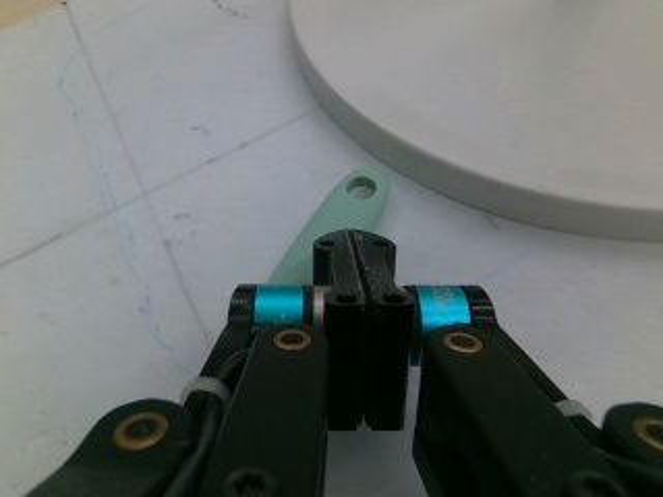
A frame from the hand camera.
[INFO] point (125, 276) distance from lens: 4.8 inches
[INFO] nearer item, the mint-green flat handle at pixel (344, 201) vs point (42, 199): the mint-green flat handle at pixel (344, 201)
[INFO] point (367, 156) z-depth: 5.3 inches
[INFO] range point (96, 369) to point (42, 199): 2.5 inches
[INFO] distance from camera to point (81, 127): 6.0 inches
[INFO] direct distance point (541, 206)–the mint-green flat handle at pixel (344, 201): 1.9 inches
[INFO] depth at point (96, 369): 4.3 inches
